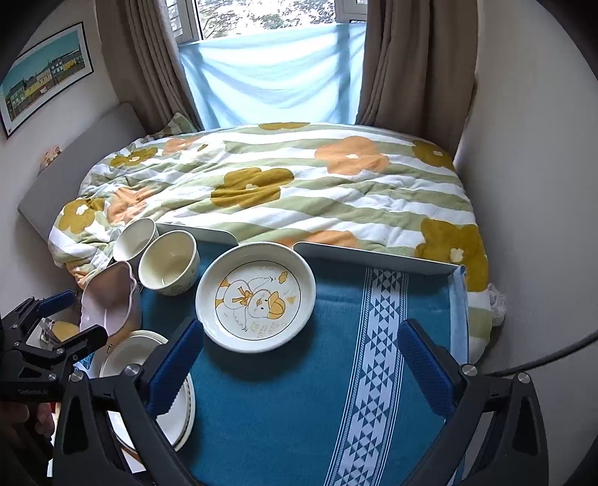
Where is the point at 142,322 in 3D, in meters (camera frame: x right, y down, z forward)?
(-0.255, 0.108, 0.299)

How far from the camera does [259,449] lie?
7.59 inches

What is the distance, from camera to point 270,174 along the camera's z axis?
737 millimetres

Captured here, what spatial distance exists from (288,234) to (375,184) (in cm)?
33.5

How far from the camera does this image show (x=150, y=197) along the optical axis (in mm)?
778

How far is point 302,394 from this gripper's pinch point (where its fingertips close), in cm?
16.2

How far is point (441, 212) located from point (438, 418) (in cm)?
57.4

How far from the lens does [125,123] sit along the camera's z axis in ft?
3.305

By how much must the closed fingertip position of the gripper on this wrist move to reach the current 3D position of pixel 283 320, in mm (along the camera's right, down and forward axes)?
(-22, 45, 153)

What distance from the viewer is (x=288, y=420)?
0.214 meters

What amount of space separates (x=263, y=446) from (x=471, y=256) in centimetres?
61.0

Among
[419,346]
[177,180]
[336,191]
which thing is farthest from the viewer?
[177,180]

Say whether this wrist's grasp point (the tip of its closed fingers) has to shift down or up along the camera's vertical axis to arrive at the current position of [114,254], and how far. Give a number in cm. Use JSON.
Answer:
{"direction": "up", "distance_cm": 3.9}

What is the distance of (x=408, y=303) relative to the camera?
0.280m

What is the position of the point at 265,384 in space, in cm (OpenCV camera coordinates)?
(-4.1, 15.4, 24.2)

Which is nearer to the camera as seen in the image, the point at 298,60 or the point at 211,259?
the point at 211,259

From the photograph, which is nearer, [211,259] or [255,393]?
[255,393]

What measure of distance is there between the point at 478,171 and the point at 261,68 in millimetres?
1206

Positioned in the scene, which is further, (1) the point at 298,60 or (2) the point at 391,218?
(1) the point at 298,60

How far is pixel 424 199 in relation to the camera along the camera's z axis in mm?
625

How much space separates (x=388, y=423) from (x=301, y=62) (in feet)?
4.616

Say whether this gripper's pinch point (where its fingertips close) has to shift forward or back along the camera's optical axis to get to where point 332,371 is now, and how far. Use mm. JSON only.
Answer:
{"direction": "forward", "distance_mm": 115}

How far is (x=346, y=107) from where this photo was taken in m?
1.064

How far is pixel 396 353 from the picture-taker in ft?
0.805

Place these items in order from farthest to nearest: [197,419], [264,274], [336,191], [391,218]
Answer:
[336,191], [391,218], [264,274], [197,419]

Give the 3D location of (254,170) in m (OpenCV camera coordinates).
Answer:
(-0.160, -0.299, 0.763)

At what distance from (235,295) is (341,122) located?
1206mm
